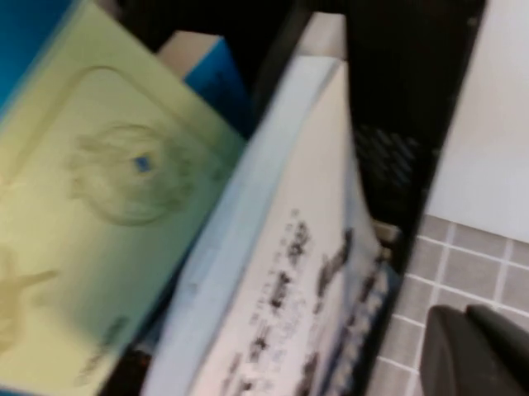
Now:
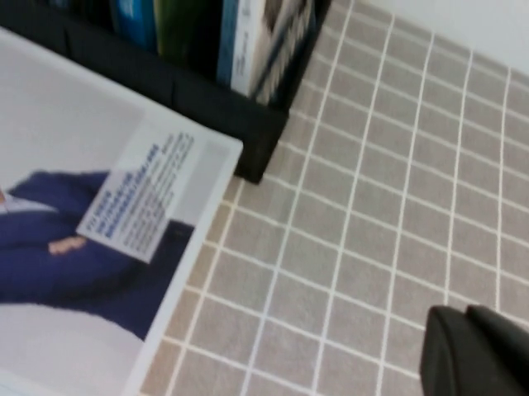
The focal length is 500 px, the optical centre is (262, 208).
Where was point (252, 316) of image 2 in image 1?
out of view
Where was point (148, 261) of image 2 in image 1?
out of view
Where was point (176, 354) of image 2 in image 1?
out of view
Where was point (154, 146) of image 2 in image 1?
out of view
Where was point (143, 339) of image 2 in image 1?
out of view
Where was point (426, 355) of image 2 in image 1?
on the gripper
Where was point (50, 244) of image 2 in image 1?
out of view
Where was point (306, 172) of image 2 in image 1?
out of view
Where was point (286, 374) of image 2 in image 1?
out of view
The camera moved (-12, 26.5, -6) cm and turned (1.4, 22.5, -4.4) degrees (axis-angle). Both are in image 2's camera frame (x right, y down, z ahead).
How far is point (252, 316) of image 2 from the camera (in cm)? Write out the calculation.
Same point in image 1: out of view, so can't triangulate
Depth by eye ≈ 38.6 cm
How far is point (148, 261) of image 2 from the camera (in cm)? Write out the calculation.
Same point in image 1: out of view, so can't triangulate
Depth by eye ≈ 33.9 cm
